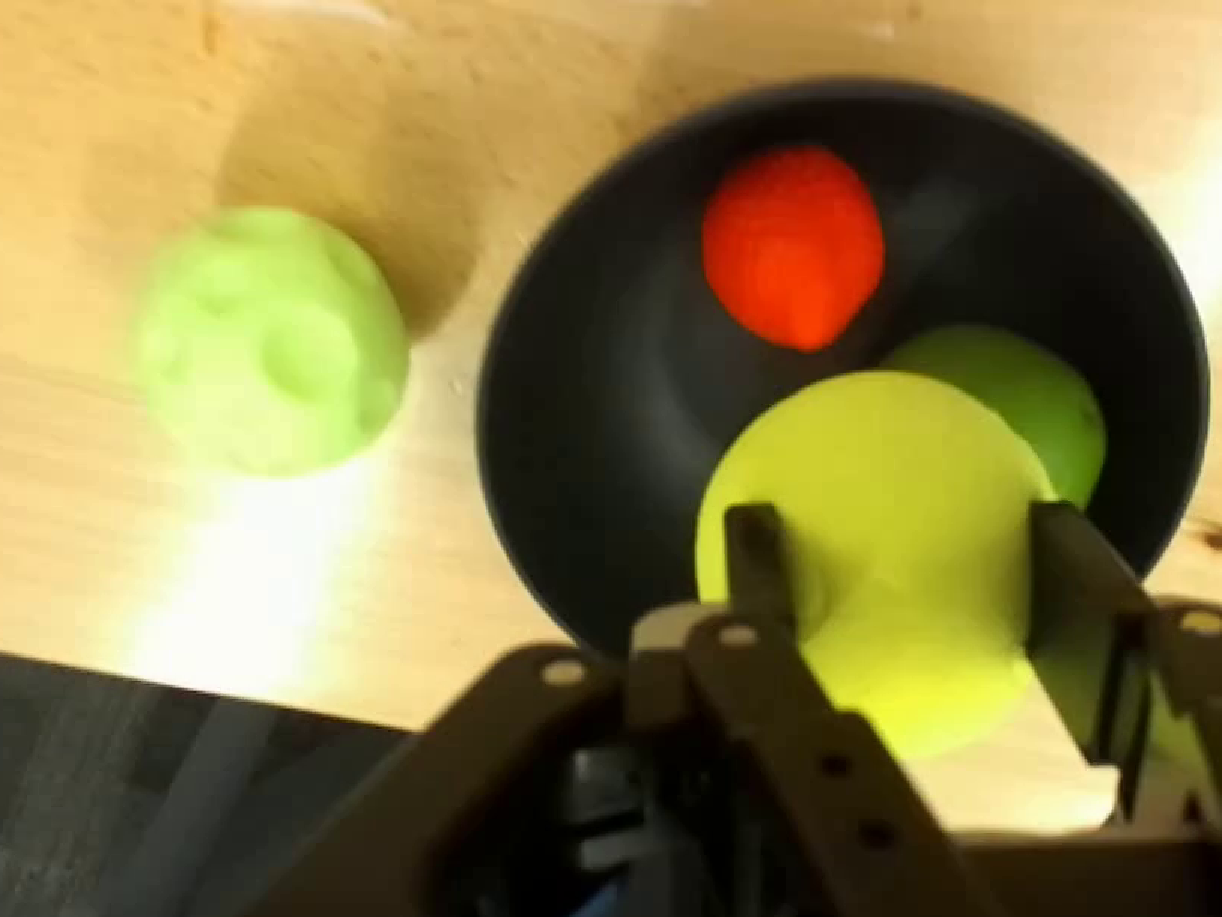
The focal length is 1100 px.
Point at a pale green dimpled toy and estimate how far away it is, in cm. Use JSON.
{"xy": [271, 336], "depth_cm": 25.3}
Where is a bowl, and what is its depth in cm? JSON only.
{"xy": [632, 378], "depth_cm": 30.7}
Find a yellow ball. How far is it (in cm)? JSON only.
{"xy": [900, 479], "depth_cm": 16.8}
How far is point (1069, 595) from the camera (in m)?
0.150
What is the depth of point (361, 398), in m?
0.266
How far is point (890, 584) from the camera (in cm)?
16.2
